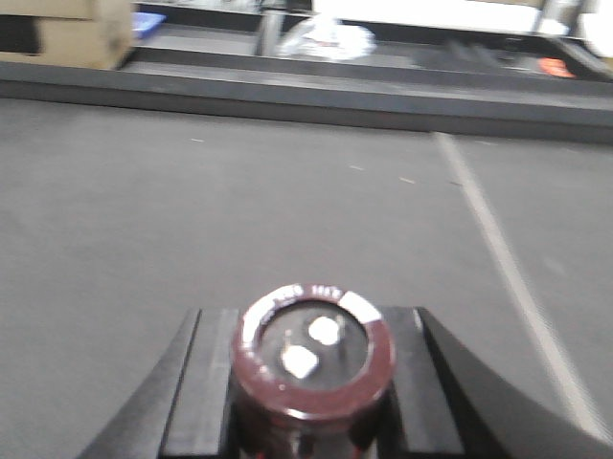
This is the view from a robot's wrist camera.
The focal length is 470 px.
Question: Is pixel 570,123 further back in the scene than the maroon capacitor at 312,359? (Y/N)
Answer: Y.

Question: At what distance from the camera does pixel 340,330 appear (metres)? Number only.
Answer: 0.094

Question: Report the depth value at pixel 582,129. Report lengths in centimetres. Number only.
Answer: 98.5

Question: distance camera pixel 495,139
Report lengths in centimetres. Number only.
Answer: 99.2

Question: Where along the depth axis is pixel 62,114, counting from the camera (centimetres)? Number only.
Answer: 93.7

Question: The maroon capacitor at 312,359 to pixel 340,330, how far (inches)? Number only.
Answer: 0.3

